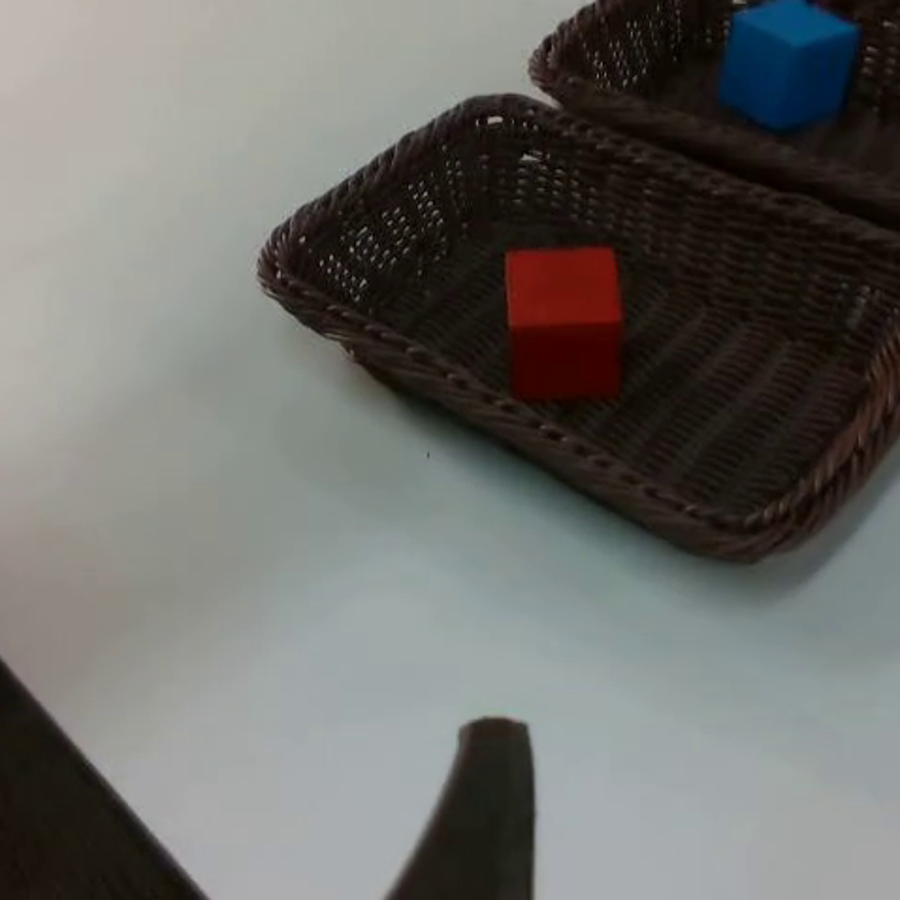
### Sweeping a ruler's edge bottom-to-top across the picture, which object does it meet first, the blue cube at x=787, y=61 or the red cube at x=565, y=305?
the red cube

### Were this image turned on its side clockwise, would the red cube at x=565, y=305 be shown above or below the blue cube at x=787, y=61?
above

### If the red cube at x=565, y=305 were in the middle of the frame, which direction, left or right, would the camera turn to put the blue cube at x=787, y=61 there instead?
right

